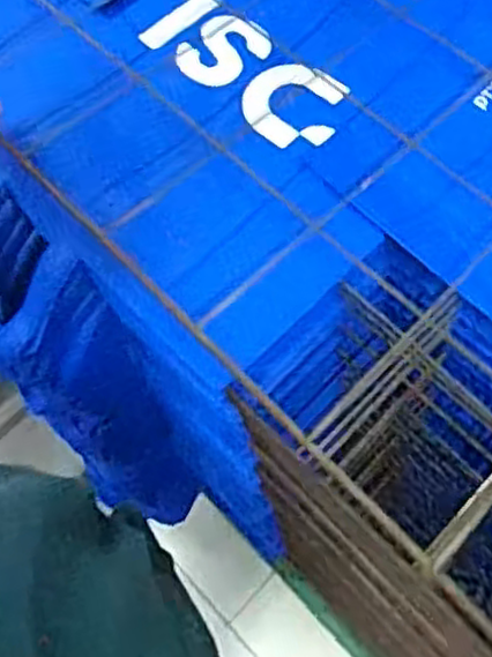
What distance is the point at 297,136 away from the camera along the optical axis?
2.163ft

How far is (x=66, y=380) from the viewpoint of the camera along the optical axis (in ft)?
2.565

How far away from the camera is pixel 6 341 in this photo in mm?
744

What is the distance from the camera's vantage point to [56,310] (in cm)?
71.6

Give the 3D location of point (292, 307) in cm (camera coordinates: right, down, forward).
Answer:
(3.6, -1.8, 61.7)

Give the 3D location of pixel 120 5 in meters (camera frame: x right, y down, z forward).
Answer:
(-0.121, -0.308, 0.734)

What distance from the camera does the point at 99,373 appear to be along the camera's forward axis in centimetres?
76.4

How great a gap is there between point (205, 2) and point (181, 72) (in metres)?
0.090

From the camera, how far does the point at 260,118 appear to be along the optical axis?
643 mm

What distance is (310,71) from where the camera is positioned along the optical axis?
669 millimetres

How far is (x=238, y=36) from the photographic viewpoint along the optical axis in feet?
2.303

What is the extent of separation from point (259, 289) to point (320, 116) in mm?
164

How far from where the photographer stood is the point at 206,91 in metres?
0.691

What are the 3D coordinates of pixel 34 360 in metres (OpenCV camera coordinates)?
(-0.188, 0.023, 0.760)
